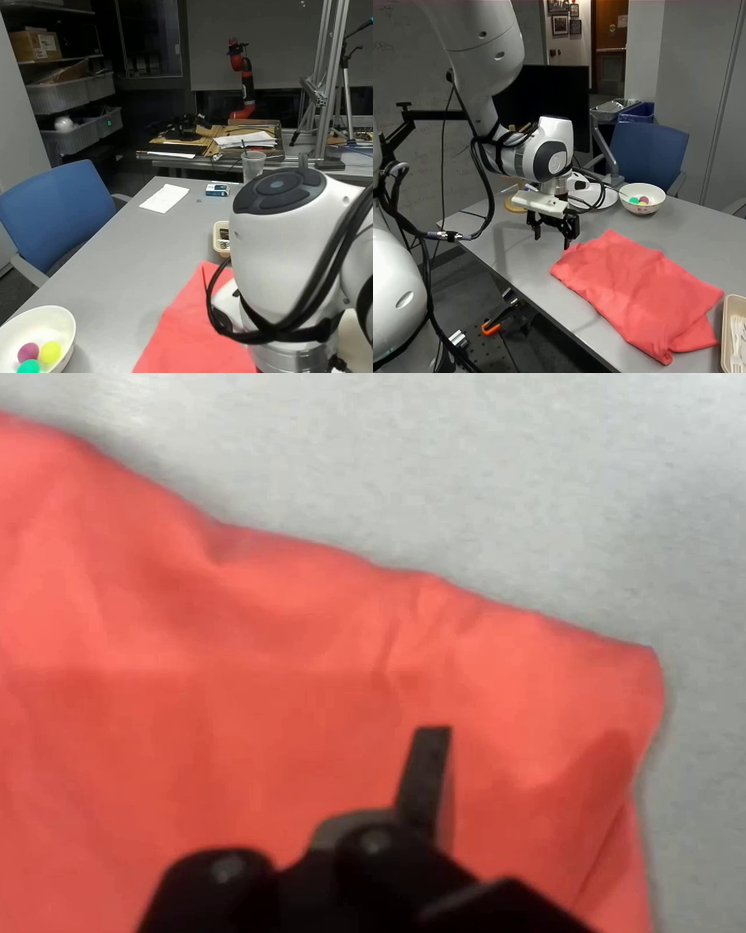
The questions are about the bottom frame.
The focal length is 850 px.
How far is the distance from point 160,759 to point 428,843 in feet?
0.629

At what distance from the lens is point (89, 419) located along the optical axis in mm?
280

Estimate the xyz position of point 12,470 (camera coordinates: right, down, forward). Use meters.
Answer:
(-0.107, -0.055, 0.277)

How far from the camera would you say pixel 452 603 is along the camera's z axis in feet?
0.904

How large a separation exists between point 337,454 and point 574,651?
0.098 m

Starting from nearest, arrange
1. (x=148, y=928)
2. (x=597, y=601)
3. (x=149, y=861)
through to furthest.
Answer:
(x=148, y=928) → (x=597, y=601) → (x=149, y=861)

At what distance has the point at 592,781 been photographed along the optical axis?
0.274 metres

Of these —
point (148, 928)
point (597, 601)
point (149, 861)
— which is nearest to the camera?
point (148, 928)

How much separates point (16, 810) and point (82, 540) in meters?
0.095

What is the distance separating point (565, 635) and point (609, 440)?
0.063 metres

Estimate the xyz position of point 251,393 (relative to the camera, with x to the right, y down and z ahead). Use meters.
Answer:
(-0.036, -0.080, 0.271)

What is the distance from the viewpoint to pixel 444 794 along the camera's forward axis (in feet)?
0.438

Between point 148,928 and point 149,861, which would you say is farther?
point 149,861

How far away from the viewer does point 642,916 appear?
0.286 meters

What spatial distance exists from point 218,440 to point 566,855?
17.5 centimetres

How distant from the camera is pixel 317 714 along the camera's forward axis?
0.284 metres

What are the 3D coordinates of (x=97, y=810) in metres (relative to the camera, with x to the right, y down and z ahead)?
(-0.089, 0.052, 0.301)

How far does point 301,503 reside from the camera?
27.7cm

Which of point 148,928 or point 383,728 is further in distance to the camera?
point 383,728

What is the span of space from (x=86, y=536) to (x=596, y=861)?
19.3 centimetres

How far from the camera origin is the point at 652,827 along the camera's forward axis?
0.284m

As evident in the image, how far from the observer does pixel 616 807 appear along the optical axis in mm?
275

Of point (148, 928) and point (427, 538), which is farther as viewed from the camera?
point (427, 538)
